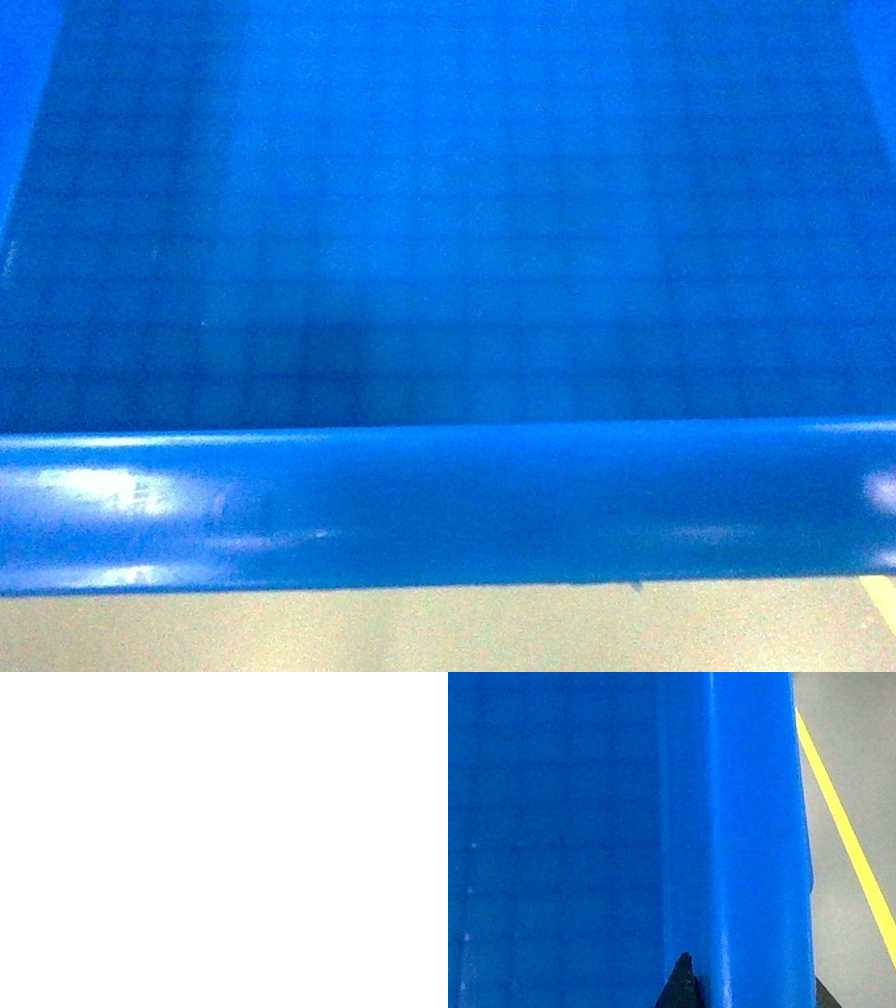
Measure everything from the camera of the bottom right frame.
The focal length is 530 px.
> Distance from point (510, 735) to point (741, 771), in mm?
203 mm.
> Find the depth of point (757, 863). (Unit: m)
0.080 m.
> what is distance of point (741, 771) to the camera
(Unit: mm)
84 mm.
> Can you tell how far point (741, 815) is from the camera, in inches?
3.2 in.
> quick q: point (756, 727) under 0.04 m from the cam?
No.
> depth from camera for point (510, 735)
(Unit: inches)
10.3 in.
